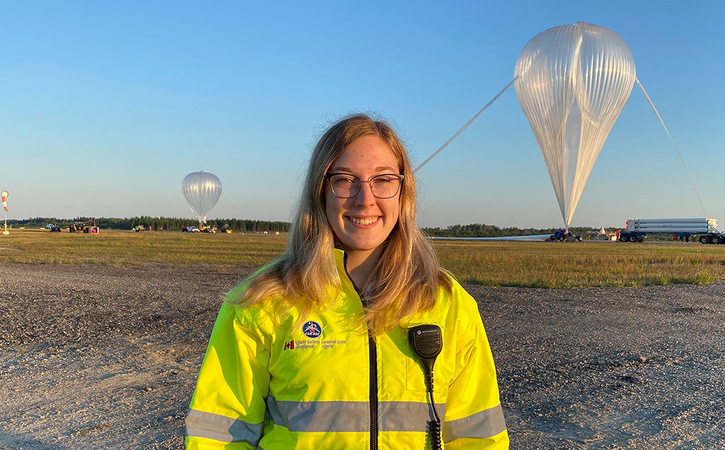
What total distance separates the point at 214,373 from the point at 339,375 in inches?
15.3

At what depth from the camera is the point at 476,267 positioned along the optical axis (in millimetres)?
18125

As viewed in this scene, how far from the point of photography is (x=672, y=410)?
4.16 meters

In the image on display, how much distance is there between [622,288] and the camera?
12.3 m

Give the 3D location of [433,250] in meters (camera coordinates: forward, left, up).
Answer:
(1.96, -0.26, -0.09)

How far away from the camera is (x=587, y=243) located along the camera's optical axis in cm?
5122

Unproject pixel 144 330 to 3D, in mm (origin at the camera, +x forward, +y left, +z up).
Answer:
(7223, 2986, -1452)

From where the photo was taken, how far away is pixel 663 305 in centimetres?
965

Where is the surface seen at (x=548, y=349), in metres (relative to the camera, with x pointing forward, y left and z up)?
(6.15, -2.17, -1.46)

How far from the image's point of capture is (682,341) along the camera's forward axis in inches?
261

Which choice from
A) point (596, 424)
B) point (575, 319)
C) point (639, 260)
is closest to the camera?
point (596, 424)

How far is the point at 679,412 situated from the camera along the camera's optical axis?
4.10 m

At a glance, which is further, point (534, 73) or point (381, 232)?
point (534, 73)

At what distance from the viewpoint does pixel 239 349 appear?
1.63m

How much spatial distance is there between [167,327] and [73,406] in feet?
10.5

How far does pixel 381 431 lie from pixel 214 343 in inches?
23.0

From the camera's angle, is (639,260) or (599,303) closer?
(599,303)

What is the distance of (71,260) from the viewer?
65.5 feet

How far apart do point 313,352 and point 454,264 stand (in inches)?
733

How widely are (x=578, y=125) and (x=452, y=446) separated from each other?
25378mm

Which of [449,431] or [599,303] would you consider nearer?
[449,431]

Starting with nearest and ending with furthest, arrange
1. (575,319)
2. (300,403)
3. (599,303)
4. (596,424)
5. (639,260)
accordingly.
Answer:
1. (300,403)
2. (596,424)
3. (575,319)
4. (599,303)
5. (639,260)

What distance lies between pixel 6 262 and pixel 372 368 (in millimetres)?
21627
